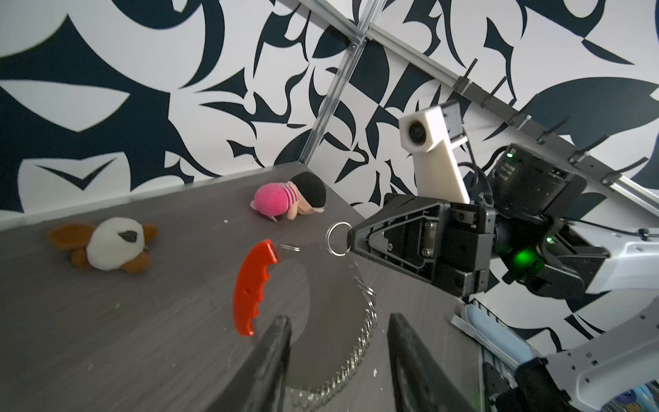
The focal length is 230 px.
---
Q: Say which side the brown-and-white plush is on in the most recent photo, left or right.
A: Left
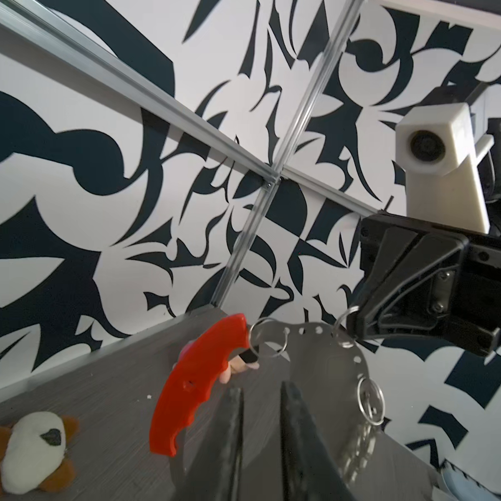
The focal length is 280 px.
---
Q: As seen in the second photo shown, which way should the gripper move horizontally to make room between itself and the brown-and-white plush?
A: Right
